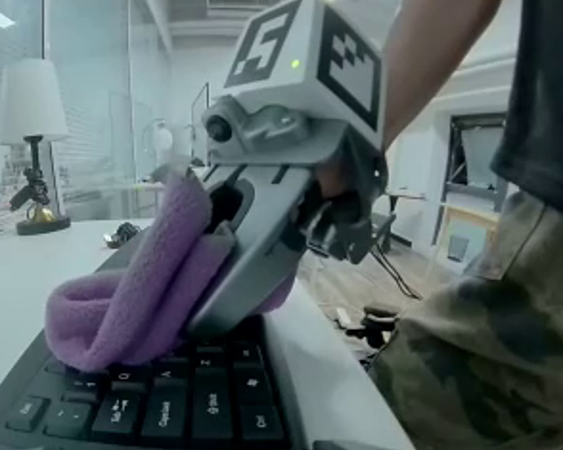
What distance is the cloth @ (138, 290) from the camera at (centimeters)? 10.7 cm.
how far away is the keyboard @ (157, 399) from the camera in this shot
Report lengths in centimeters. 9.6 cm.
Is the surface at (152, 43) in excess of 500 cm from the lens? No.
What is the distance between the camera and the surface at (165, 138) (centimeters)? 189.0 cm.
